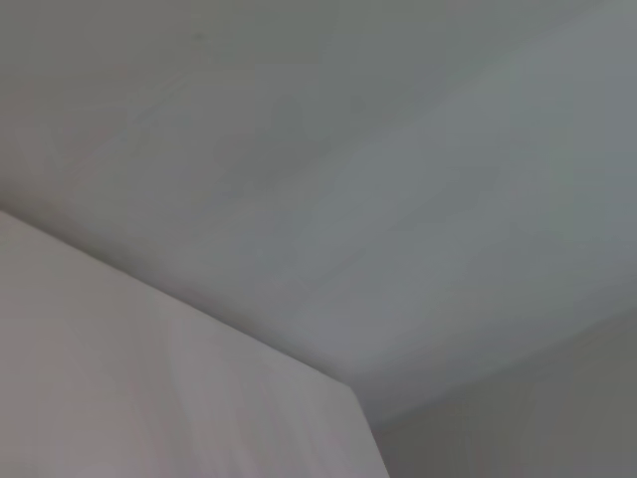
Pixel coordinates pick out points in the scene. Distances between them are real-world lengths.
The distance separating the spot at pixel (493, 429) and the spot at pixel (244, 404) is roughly 635 mm.
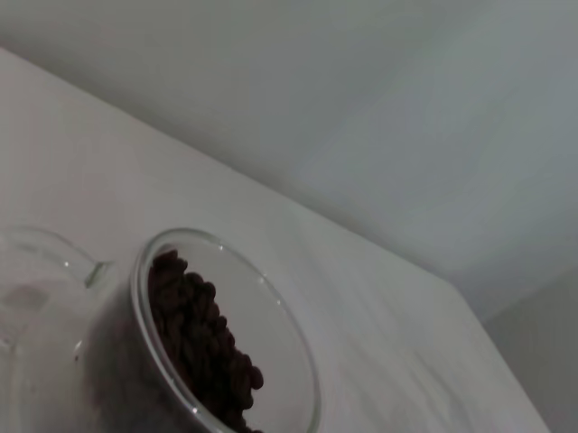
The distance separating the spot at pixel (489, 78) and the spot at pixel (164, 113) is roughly 323 mm.
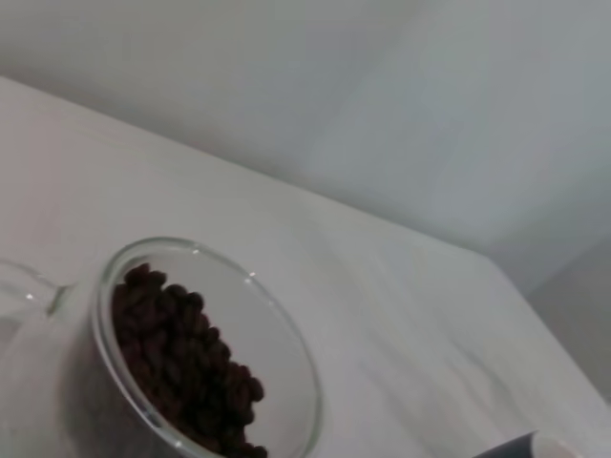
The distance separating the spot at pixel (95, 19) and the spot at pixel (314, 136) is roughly 223 mm.
